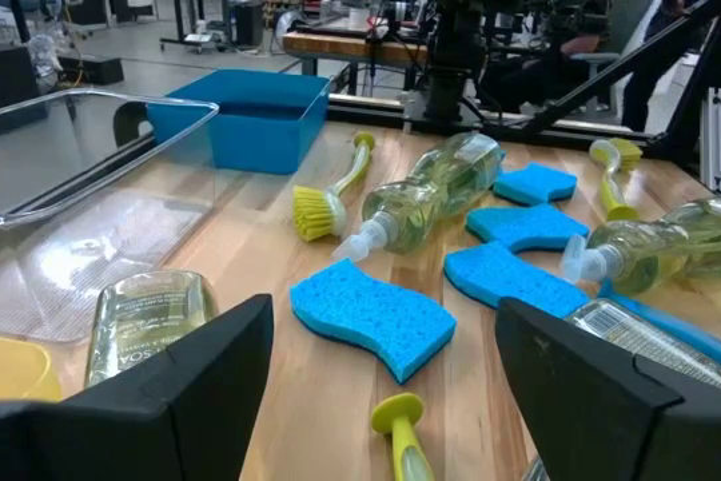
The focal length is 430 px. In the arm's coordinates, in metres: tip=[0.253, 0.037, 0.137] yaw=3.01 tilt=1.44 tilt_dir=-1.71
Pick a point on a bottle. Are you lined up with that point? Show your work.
Bottle: at (143, 321)
Where the gripper would land, going straight down: below the picture
Offset right in the picture ≈ -0.108 m
Offset up in the picture ≈ 0.078 m
Picture right, in the arm's axes = (cos(yaw), sin(yaw)) = (cos(3.01), sin(3.01)) = (-0.991, 0.131)
Picture up, in the arm's axes = (-sin(yaw), cos(yaw)) = (-0.131, -0.991)
Move = offset right · picture right + offset up · picture up = -0.108 · (-0.991, 0.131) + 0.078 · (-0.131, -0.991) = (0.097, -0.091) m
New position = tip + move = (0.253, 0.037) + (0.097, -0.091) = (0.350, -0.054) m
Distance to move = √(0.097² + (-0.091)²) = 0.133 m
Lined up (within 0.02 m)? 0.133 ≥ 0.02, so no
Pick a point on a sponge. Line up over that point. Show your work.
Sponge: at (371, 310)
Where the gripper would land, going straight down: below the picture
Offset right in the picture ≈ 0.008 m
Offset up in the picture ≈ 0.157 m
Picture right, in the arm's axes = (cos(yaw), sin(yaw)) = (cos(3.01), sin(3.01)) = (-0.991, 0.131)
Picture up, in the arm's axes = (-sin(yaw), cos(yaw)) = (-0.131, -0.991)
Move = offset right · picture right + offset up · picture up = 0.008 · (-0.991, 0.131) + 0.157 · (-0.131, -0.991) = (-0.028, -0.155) m
New position = tip + move = (0.253, 0.037) + (-0.028, -0.155) = (0.225, -0.118) m
Distance to move = √((-0.028)² + (-0.155)²) = 0.158 m
Already lined up (within 0.02 m)? 0.158 ≥ 0.02, so no
